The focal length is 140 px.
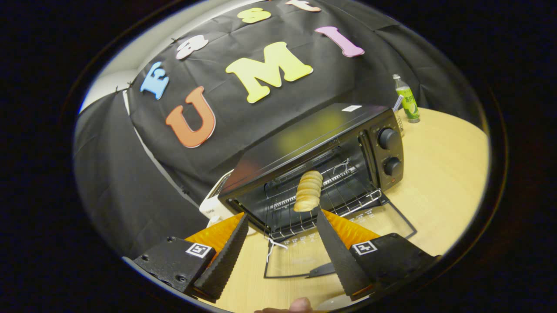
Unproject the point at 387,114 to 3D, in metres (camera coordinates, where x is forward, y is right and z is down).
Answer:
(0.159, 0.158, -0.082)

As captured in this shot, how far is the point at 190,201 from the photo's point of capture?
760mm

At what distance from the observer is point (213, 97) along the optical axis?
1.907ft

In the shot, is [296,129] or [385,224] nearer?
[385,224]

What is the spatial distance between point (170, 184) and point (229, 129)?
0.579m

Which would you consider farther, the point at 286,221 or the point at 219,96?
the point at 219,96

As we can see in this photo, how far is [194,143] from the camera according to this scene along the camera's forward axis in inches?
25.99

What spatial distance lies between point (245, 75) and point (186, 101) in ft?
1.220

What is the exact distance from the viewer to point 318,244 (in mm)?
234

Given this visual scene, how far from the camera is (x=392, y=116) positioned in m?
0.160

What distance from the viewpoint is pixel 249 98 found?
577 millimetres

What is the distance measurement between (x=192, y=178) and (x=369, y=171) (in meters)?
0.880

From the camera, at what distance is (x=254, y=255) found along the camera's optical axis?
0.284 m

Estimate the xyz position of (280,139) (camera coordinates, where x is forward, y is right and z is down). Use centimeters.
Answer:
(31.8, -0.5, -5.8)

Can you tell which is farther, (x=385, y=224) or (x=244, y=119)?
(x=244, y=119)

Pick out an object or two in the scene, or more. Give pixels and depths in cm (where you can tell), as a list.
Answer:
- bread [308,191]
- open toaster oven [322,152]: 18.3 cm

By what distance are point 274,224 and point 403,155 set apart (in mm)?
310

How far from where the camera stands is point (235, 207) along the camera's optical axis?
0.718ft
